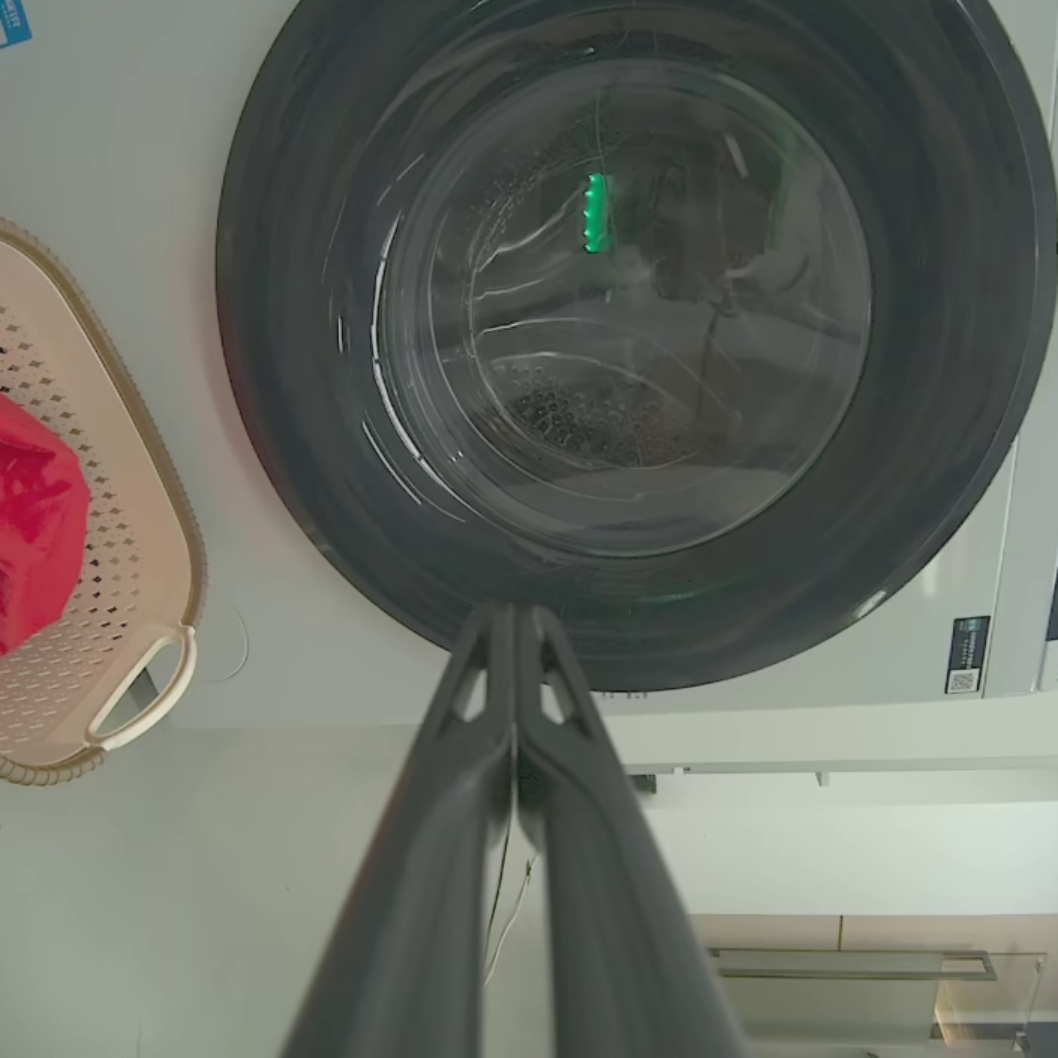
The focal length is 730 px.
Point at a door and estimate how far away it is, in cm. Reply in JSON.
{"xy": [637, 324], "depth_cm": 41.9}
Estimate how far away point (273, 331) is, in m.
0.39
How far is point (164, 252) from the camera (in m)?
0.40
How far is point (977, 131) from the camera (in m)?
0.30
